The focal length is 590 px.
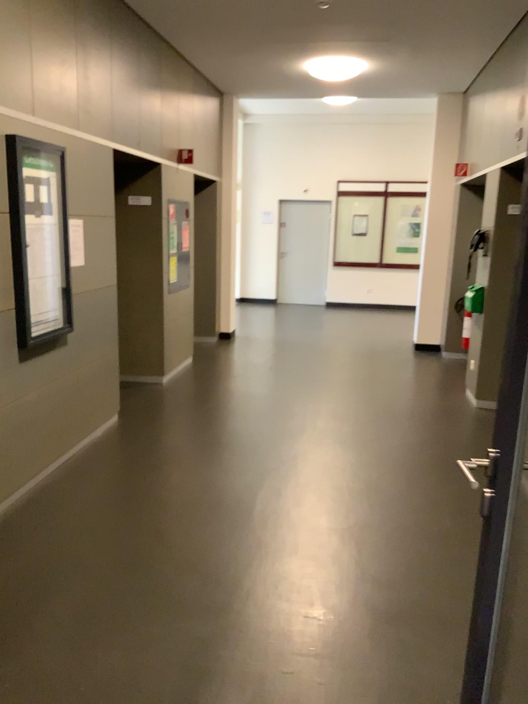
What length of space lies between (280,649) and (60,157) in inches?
113

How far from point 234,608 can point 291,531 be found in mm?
699

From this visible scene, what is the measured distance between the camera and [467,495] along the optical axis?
3568mm

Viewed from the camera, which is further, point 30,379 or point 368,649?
point 30,379

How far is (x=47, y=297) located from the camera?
11.3 ft

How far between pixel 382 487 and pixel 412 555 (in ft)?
2.43

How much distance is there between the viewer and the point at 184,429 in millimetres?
4516

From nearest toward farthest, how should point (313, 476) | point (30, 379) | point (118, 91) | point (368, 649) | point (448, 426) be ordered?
point (368, 649) < point (30, 379) < point (313, 476) < point (118, 91) < point (448, 426)

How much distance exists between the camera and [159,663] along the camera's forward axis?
2.13 m

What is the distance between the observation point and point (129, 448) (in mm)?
4156

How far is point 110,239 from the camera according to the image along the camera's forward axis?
4469 millimetres

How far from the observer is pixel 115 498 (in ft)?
11.2

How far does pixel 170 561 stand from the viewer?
278 cm

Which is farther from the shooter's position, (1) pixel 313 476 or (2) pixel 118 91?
(2) pixel 118 91

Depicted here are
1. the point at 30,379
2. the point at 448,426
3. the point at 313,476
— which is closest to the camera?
the point at 30,379

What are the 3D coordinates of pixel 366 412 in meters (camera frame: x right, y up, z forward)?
(0.85, -0.57, 4.90)

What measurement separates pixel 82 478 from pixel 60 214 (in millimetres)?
1606

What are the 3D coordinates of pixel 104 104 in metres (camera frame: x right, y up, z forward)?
(-1.12, 1.69, 4.17)

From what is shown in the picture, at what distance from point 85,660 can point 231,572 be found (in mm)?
762

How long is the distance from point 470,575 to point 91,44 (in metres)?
3.87

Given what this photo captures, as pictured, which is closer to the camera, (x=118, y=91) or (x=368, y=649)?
(x=368, y=649)

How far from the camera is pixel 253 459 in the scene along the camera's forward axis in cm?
400

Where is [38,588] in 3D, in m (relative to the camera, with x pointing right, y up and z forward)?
(-0.96, -1.05, 2.54)
